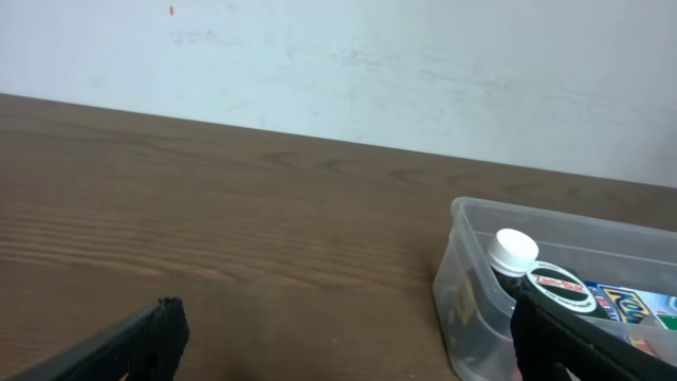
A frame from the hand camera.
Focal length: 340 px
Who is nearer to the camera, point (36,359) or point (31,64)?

point (36,359)

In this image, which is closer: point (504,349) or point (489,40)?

point (504,349)

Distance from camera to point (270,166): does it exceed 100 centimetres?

no

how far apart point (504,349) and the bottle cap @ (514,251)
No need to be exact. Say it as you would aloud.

seven centimetres

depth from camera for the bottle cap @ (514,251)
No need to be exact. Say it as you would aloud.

twenty-three centimetres

